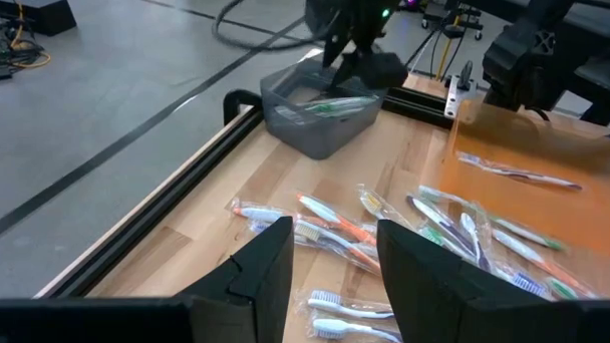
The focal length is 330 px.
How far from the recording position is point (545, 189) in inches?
18.78

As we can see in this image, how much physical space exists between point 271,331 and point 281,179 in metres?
0.38

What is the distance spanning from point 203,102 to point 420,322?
2.21 meters

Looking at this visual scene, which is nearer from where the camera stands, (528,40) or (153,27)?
(528,40)

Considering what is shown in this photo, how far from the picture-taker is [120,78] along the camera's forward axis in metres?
2.25

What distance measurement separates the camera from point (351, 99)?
1.832 ft

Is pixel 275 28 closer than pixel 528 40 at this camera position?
No

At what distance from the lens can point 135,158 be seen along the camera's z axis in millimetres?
1683

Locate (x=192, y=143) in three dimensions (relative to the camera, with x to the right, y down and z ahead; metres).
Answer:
(-0.625, -0.153, 1.806)

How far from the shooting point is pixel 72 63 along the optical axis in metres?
2.33

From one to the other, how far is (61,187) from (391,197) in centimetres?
164.0

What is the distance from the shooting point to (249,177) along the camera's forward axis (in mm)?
450

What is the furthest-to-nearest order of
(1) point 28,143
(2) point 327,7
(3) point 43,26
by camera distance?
(3) point 43,26 → (1) point 28,143 → (2) point 327,7

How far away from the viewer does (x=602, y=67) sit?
0.69 m

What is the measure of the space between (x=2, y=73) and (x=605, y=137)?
2974 mm

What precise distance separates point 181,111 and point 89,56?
1052 mm

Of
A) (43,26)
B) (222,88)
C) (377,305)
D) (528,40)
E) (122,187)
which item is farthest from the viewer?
(43,26)

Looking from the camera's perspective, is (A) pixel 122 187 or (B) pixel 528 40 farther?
(A) pixel 122 187

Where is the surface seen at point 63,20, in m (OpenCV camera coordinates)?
(-1.979, -1.239, 2.661)

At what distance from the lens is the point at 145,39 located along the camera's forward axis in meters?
2.72

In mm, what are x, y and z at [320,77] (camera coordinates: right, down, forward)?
(30, -182, 633)

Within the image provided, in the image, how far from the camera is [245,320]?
0.05 meters

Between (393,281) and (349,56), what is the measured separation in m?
0.39
